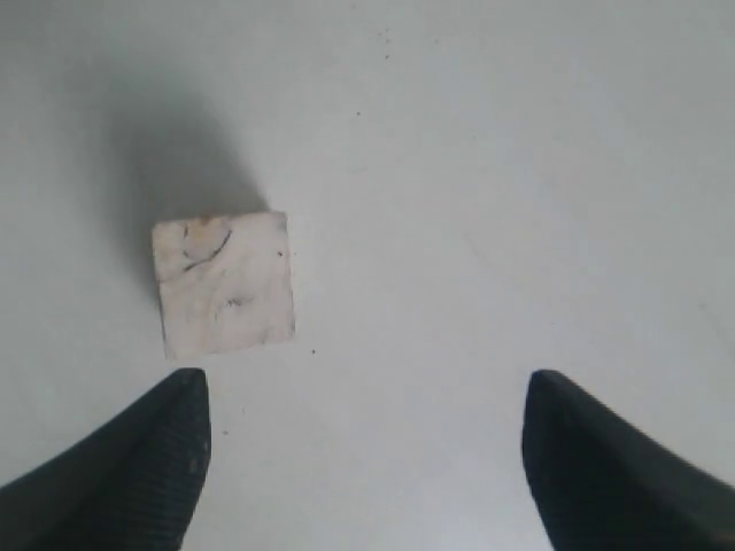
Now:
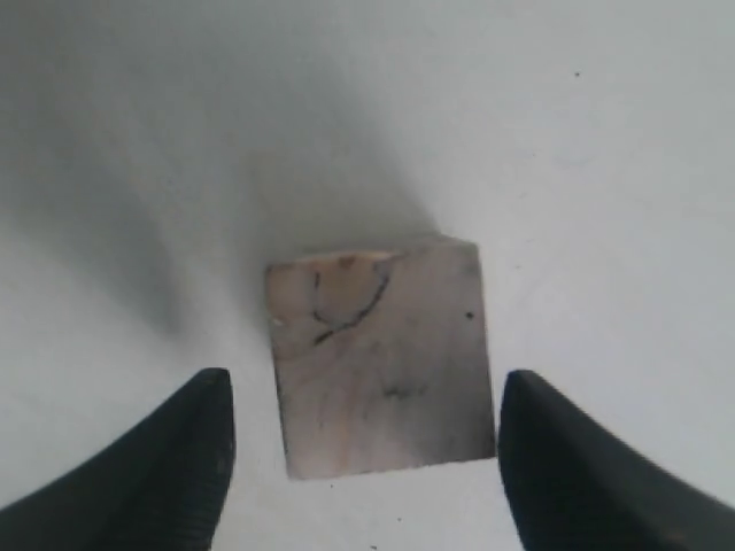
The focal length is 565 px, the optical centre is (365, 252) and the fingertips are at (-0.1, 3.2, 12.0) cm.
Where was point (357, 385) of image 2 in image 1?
[211, 297]
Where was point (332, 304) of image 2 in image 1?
[195, 247]
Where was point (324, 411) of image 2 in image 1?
[189, 313]
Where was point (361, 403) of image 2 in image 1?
[213, 308]
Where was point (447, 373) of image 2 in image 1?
[266, 289]
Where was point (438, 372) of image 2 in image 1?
[261, 288]
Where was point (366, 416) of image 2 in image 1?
[216, 316]
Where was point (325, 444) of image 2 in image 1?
[190, 334]
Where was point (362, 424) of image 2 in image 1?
[213, 321]
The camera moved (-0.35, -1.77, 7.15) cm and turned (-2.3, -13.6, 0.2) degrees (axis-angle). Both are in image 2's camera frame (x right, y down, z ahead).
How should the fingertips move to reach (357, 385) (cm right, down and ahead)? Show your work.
In image 1: (211, 297)
Lens distortion: small
Corrected for the turn = (211, 297) rotated by (2.3, 13.6, -0.2) degrees = (349, 273)
Parallax in y = 273 - 385 = -112 px
Pixels from centre = 273 - 252 = 21 px
Depth = (focal length * move down - pixels from centre * move ahead) / parallax = (565 * (-1.77) - 21 * 7.15) / (-112) = (-1000.05 - 150.15) / (-112) = -1150.2 / (-112) = 10.3 cm
Right of the camera = (x - centre x) * depth / focal length = (357 - 365) * 10.3 / 565 = -0.1 cm
Down from the camera = (y - centre y) * depth / focal length = (385 - 252) * 10.3 / 565 = 2.4 cm
Offset = (right, down, depth) - fingertips = (-0.1, 2.4, 10.3) - (-0.1, 3.2, 12.0) = (0.0, -0.8, -1.7) cm
Between the fingers? maybe
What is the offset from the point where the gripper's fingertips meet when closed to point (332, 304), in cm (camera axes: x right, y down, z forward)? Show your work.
In image 1: (195, 247)
Lens distortion: small
Corrected for the turn = (195, 247) rotated by (2.3, 13.6, -0.2) degrees = (334, 225)
Parallax in y = 225 - 304 = -79 px
Pixels from centre = 225 - 252 = -27 px
Depth = (focal length * move down - pixels from centre * move ahead) / parallax = (565 * (-1.77) - (-27) * 7.15) / (-79) = (-1000.05 - (-193.05)) / (-79) = -807 / (-79) = 10.2 cm
Right of the camera = (x - centre x) * depth / focal length = (332 - 365) * 10.2 / 565 = -0.6 cm
Down from the camera = (y - centre y) * depth / focal length = (304 - 252) * 10.2 / 565 = 0.9 cm
Offset = (right, down, depth) - fingertips = (-0.6, 0.9, 10.2) - (-0.1, 3.2, 12.0) = (-0.5, -2.3, -1.8) cm
Between the fingers? no
